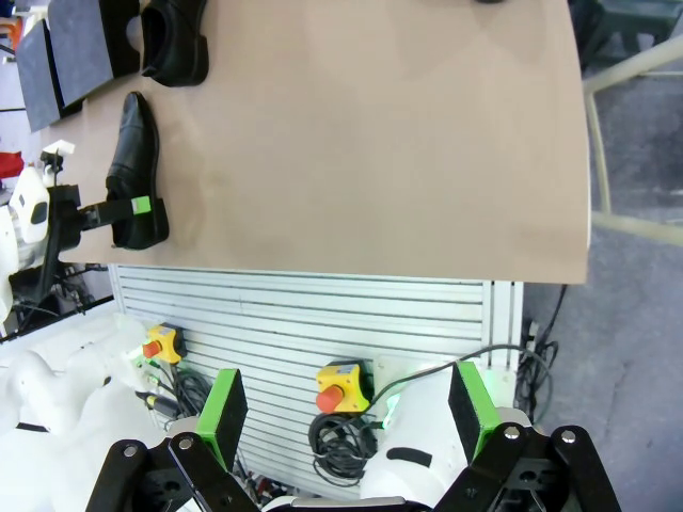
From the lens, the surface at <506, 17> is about 12.8 inches away.
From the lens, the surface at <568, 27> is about 11.8 inches away.
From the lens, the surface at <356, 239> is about 18.6 inches away.
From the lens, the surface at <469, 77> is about 14.3 inches away.
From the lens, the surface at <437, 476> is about 16.4 inches away.
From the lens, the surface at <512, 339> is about 21.6 inches away.
